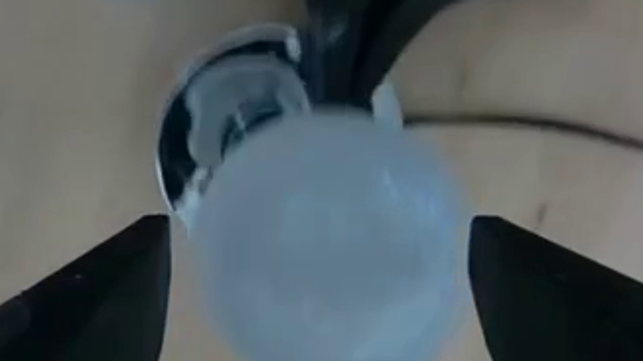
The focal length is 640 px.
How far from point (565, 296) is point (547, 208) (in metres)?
0.224

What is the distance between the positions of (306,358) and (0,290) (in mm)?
181

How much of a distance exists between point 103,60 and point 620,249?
0.241 metres

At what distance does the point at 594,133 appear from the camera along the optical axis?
0.955 feet

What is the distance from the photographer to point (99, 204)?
26.0cm

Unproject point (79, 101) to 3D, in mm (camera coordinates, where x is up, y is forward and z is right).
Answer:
(32, 250, -98)

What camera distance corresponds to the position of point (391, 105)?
270 millimetres

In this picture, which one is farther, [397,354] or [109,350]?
[397,354]

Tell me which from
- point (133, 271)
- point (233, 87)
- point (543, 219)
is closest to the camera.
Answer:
point (133, 271)

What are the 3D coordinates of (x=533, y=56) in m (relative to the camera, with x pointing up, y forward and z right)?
(0.053, 0.280, 0.089)

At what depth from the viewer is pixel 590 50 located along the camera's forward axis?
28.3cm

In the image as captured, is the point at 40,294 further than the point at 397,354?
No

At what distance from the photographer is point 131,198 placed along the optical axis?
26.2 centimetres

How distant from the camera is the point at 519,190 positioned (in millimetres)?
292

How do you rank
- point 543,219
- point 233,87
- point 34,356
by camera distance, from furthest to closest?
point 543,219 > point 233,87 > point 34,356

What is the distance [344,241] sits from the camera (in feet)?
0.438

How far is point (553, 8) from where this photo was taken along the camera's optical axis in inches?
10.89

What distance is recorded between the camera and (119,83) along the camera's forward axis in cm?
25.2

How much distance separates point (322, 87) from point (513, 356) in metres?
0.143

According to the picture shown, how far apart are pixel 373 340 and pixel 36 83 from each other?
18.1cm

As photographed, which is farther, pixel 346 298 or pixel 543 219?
pixel 543 219

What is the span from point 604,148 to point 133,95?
20.5cm

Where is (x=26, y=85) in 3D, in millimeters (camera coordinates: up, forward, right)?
(38, 245, -119)
